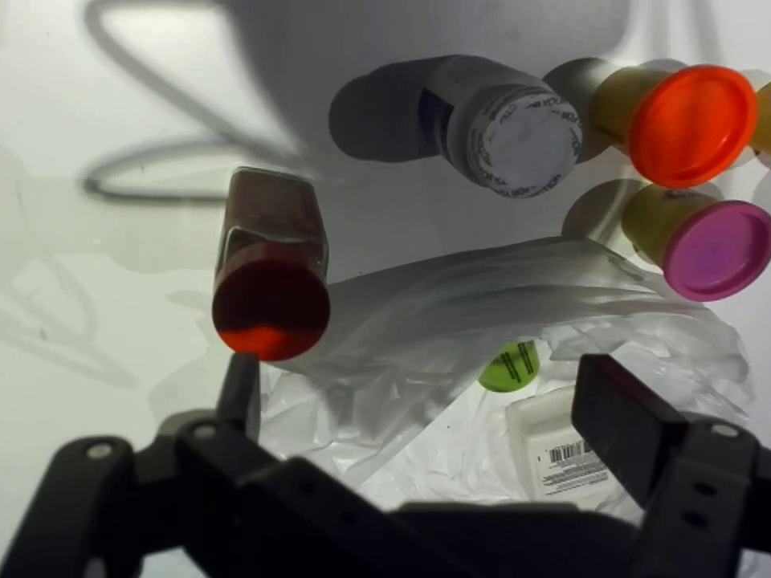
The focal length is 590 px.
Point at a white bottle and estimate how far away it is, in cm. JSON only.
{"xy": [500, 123], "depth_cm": 21.3}
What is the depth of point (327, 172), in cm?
30.4
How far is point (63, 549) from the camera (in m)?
0.084
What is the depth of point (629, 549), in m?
0.080
